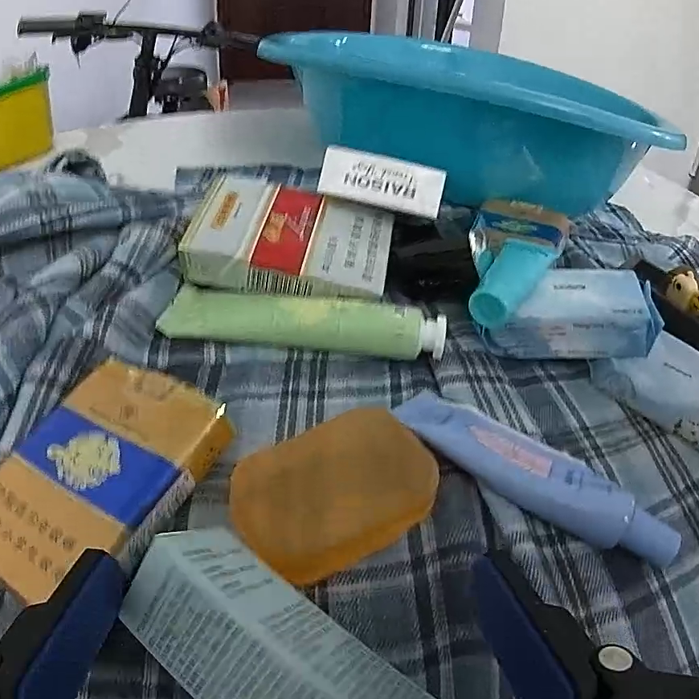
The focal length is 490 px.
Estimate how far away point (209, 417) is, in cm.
15.5
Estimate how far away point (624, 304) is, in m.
0.169
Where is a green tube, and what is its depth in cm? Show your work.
Position in the image: (296, 321)
Edge pixels: (166, 309), (446, 336)
Span in the image = sqrt((446 - 166)^2 + (336 - 309)^2) = 281 px
Real span: about 11.8 cm
Depth = focal length * real span / span in the image = 490 * 11.8 / 281 = 20.6 cm
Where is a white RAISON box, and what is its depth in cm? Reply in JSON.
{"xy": [381, 180], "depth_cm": 20.0}
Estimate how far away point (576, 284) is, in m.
0.188
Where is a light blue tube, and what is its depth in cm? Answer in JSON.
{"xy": [537, 476], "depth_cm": 14.4}
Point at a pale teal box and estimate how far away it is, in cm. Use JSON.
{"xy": [288, 680], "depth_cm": 9.4}
